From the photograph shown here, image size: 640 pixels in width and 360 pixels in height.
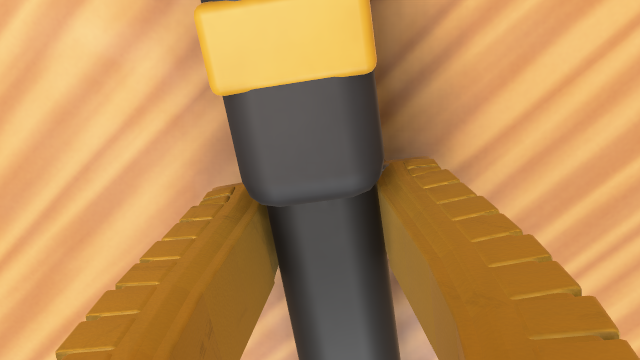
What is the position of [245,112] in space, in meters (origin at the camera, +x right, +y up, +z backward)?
(-0.018, 0.017, -0.130)

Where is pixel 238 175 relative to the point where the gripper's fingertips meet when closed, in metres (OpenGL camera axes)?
(-0.032, 0.013, -0.027)

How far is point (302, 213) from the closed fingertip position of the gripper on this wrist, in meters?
0.019

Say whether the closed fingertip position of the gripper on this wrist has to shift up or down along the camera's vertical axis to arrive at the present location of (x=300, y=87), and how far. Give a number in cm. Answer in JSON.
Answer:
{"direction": "up", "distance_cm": 3.4}

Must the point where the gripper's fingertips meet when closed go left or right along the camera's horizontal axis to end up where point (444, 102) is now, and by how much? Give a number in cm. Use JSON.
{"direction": "right", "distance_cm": 4.1}

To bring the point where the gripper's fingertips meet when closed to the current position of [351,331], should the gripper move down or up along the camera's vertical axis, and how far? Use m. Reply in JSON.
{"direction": "down", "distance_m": 0.036}

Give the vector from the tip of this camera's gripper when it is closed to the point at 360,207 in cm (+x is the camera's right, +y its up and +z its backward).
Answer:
(1.0, 0.4, 1.7)

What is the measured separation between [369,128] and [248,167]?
0.033m

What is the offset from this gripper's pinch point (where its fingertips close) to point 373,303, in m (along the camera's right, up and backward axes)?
(0.015, -0.026, 0.006)

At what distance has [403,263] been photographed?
135mm

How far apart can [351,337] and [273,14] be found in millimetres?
100

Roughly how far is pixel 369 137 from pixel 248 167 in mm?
32

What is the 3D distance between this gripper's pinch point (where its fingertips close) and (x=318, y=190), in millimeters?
33

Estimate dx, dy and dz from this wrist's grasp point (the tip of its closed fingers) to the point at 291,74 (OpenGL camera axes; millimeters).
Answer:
(-9, 37, 44)

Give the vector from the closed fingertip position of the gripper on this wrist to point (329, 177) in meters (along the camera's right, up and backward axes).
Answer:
(0.000, 0.012, 0.034)

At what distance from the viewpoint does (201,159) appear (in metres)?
0.193

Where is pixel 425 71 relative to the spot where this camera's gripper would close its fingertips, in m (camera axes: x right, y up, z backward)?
(0.034, 0.049, -0.012)

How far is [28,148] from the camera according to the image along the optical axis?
19.3 centimetres

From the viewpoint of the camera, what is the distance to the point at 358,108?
0.423 feet

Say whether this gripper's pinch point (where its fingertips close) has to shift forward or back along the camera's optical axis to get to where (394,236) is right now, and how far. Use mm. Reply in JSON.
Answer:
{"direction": "back", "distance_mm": 29}
